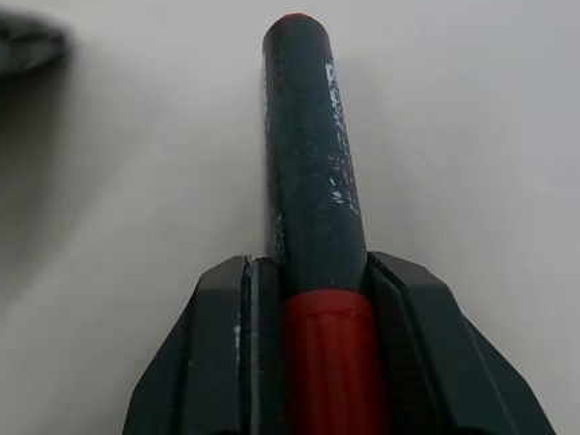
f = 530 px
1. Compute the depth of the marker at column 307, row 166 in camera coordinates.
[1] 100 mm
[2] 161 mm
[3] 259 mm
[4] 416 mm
1
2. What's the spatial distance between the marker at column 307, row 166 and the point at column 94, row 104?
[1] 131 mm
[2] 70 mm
2
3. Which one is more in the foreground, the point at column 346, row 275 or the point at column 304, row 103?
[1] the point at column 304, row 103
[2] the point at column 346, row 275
2
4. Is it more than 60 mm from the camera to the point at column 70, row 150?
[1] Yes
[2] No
1
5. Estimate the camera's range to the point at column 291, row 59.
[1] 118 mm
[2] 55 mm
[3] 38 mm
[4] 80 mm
1
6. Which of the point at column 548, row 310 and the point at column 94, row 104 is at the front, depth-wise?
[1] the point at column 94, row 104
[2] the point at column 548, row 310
2
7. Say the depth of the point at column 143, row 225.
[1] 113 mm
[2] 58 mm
1
